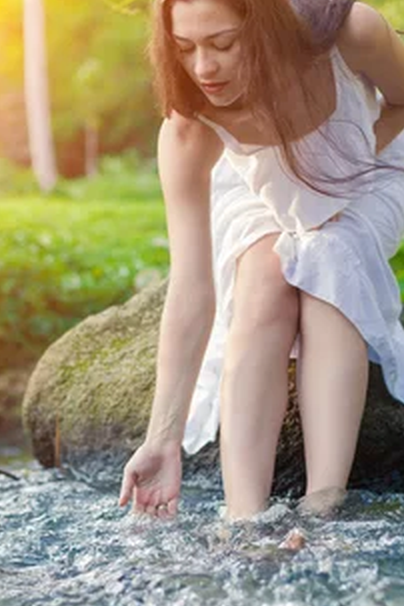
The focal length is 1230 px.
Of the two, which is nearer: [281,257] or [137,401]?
[281,257]

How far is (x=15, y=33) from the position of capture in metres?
31.1

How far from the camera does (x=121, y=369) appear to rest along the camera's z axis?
4370 mm

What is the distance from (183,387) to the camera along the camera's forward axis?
3.12 meters

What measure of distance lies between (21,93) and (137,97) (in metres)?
3.15

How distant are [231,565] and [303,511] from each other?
16.3 inches

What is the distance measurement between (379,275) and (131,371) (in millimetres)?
1260

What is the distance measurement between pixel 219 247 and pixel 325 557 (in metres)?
1.27

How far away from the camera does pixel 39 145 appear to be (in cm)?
2498

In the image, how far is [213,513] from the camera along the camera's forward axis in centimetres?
323

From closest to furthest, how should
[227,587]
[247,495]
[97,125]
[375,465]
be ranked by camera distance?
[227,587]
[247,495]
[375,465]
[97,125]

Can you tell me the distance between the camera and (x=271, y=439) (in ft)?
10.1

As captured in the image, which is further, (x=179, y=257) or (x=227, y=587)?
(x=179, y=257)

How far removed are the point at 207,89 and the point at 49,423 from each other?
1978 millimetres

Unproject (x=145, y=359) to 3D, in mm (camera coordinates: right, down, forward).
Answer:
(-203, 199, 4349)

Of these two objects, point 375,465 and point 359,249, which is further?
point 375,465

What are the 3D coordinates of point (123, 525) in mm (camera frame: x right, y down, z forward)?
(-203, 571, 3135)

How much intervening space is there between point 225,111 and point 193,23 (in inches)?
13.4

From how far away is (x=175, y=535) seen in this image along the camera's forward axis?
2.90 metres

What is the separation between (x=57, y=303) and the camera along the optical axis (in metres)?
7.50

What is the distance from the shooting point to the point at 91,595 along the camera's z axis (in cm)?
246

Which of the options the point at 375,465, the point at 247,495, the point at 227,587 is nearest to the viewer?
the point at 227,587

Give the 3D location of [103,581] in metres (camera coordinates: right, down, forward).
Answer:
(-0.21, 0.58, 2.56)
